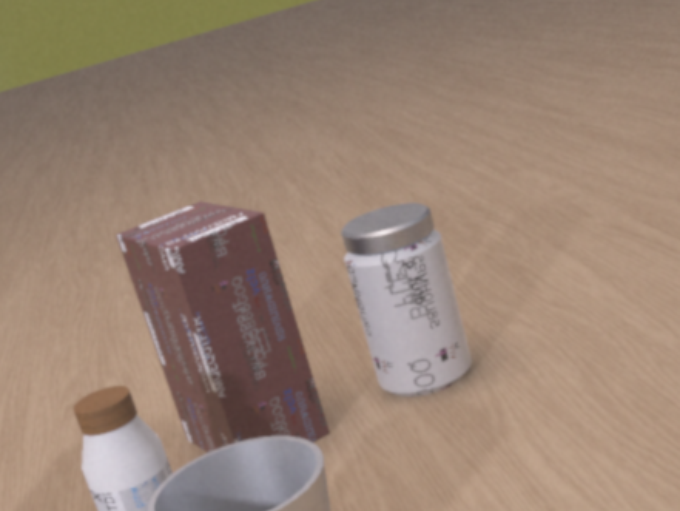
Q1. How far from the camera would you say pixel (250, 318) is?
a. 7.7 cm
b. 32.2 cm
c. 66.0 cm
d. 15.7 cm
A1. c.

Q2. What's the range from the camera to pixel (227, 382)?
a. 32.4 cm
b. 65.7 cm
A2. b.

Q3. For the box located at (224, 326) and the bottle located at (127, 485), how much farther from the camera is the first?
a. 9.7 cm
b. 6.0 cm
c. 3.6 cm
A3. a.

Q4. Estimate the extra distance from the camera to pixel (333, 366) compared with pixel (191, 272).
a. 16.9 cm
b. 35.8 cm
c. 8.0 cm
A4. a.

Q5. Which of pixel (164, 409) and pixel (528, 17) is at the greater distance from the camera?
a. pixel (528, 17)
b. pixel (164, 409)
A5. a.

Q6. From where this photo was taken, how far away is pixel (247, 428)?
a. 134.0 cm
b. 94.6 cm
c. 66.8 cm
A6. c.

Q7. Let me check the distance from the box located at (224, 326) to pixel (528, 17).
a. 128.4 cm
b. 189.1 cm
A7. b.

